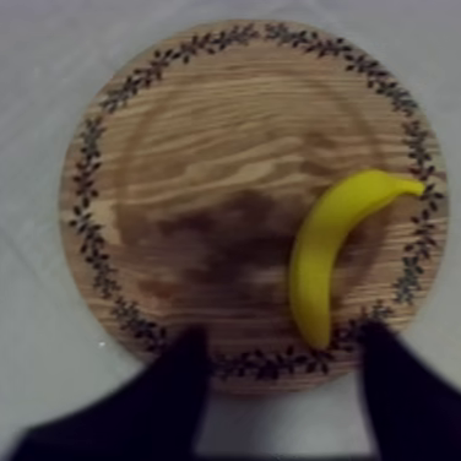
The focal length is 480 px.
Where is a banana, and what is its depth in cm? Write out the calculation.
Location: (364, 193)
Opposite edges: (293, 318), (384, 173)
Size in the image = sqrt((384 - 293)^2 + (318 - 173)^2) = 171 px
True size: about 12.2 cm
Distance from the camera = focal length * true size / size in the image = 480 * 12.2 / 171 = 34.2 cm
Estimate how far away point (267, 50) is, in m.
0.378
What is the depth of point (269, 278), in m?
0.346
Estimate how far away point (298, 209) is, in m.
0.358
